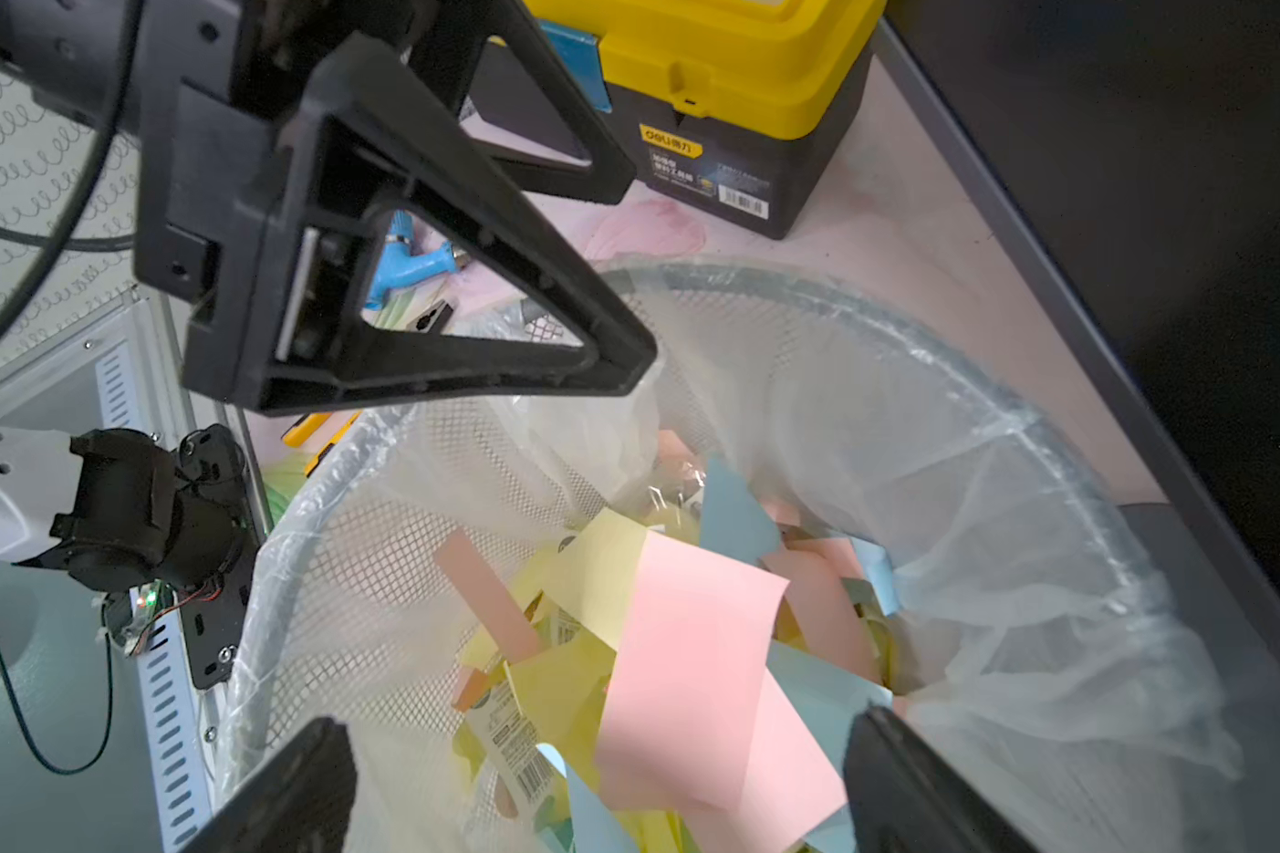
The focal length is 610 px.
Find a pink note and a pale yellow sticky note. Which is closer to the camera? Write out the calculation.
Pink note: at (463, 563), depth: about 25.1 cm
Pale yellow sticky note: at (591, 582), depth: about 28.0 cm
Compare the depths: 25.1 < 28.0
Closer: pink note
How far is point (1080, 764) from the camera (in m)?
0.143
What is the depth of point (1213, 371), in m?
0.193
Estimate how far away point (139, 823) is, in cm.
43.9
